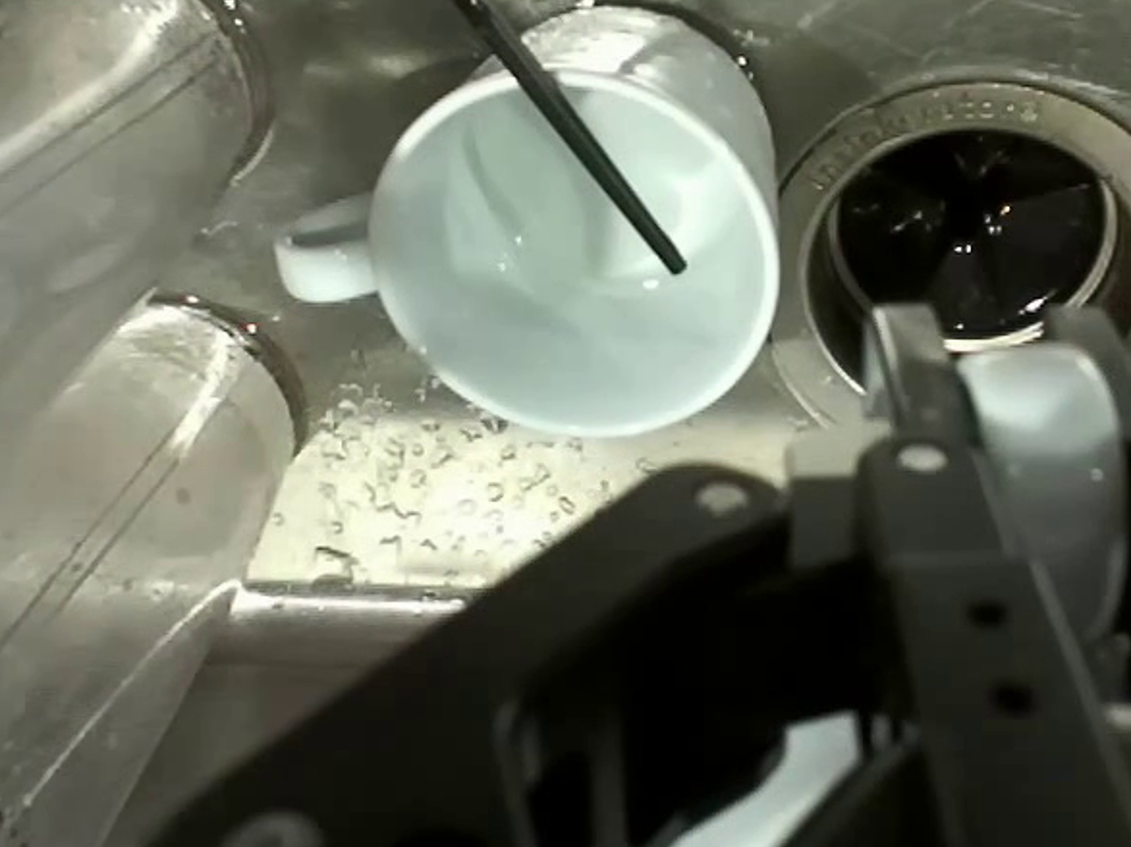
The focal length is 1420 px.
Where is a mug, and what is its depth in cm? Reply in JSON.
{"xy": [593, 346], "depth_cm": 32.0}
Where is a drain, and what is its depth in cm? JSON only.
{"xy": [979, 201], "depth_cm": 37.8}
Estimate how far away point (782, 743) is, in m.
0.126
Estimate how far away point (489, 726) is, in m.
0.093
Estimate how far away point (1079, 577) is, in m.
0.140
